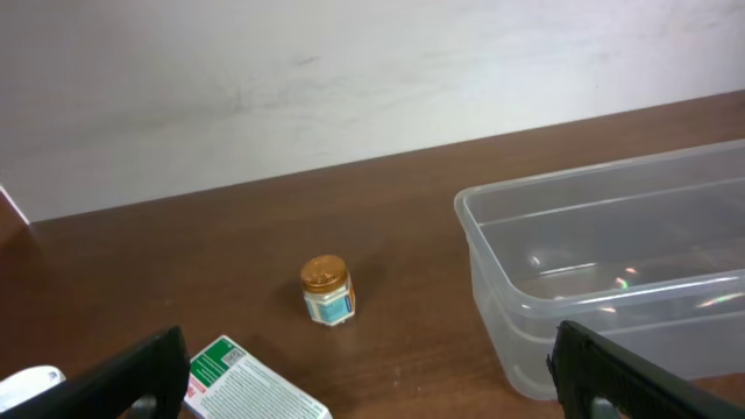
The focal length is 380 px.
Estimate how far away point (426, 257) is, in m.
0.396
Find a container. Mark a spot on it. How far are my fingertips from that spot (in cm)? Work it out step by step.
Where the fingertips would meet: at (370, 344), depth ≈ 9.5 cm
Container: at (324, 274), depth ≈ 31.4 cm
Ahead = object depth − fingertip depth = 31.4 − 9.5 = 21.9 cm
Right of the fingertips ≈ -4.1 cm
Down from the fingertips ≈ 1.9 cm
Distance = √(ahead² + right² + down²) = √(21.9² + (-4.1)² + 1.9²) = 22.4 cm
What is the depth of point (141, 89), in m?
0.549
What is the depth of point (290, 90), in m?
0.569
